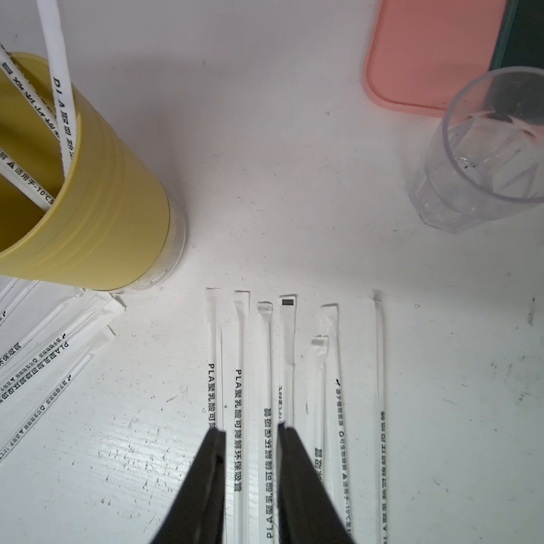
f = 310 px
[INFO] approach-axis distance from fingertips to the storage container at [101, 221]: 4.2 in
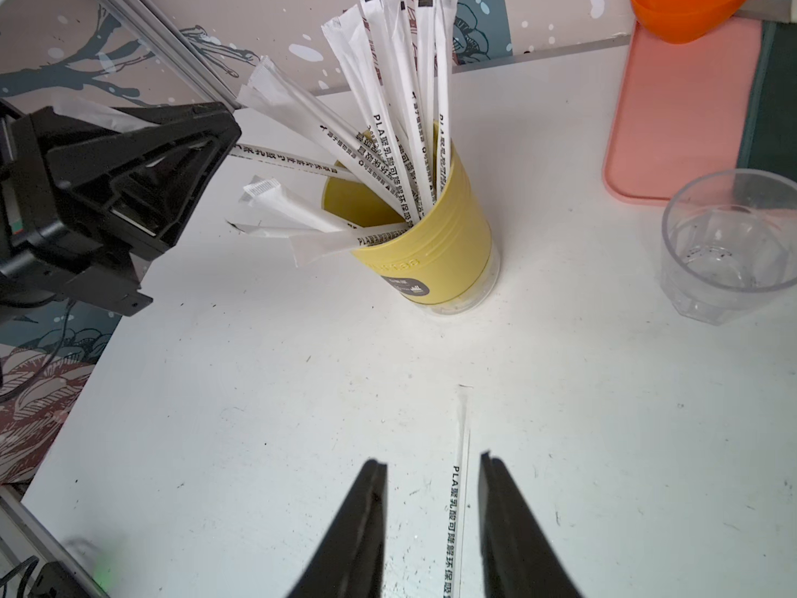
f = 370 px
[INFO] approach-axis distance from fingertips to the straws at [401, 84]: 8.9 in
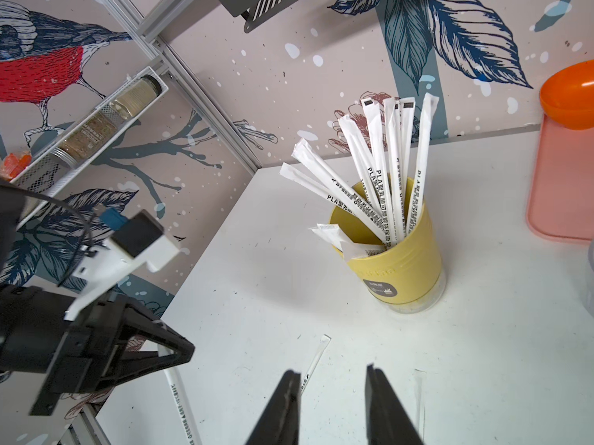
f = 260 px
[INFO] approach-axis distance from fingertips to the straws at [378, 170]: 9.3 in
